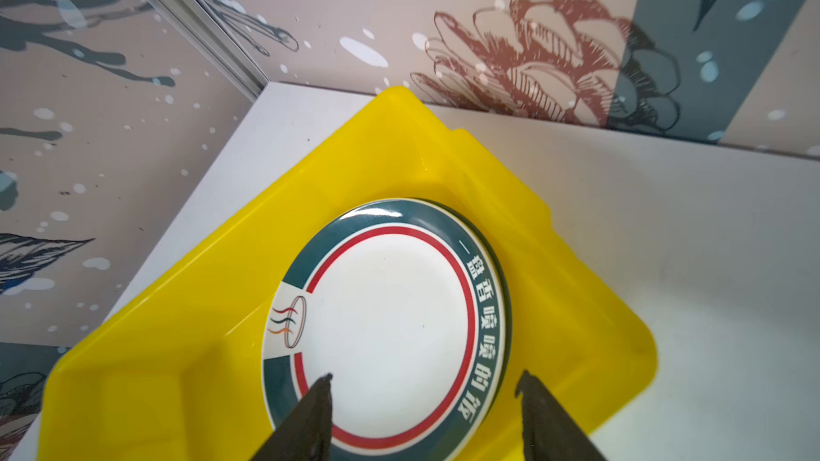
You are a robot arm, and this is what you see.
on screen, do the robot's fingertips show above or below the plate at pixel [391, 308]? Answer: below
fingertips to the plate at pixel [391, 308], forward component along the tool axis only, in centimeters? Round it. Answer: 14 centimeters
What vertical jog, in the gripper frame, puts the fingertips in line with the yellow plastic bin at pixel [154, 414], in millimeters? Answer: down 183 millimeters
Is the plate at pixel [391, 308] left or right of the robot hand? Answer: left
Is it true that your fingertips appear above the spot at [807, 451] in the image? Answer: yes
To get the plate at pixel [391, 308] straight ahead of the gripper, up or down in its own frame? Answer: down
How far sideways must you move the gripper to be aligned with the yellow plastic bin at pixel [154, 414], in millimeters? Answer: left 249 millimeters
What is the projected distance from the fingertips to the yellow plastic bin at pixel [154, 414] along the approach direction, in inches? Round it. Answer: 4 inches
